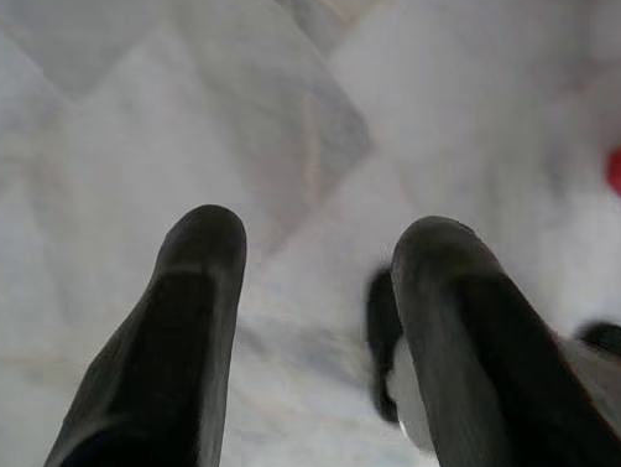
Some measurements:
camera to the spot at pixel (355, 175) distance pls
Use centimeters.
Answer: I'd estimate 64.3 centimeters.
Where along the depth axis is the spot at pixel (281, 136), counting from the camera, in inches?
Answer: That's 25.4 inches.
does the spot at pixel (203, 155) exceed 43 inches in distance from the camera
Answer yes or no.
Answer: no
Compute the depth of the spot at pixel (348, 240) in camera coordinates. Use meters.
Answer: The spot at pixel (348, 240) sits about 0.642 meters away.
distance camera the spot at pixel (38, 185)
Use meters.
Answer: The depth is 0.659 meters.
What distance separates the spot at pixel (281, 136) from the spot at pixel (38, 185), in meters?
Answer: That's roughly 0.334 meters.
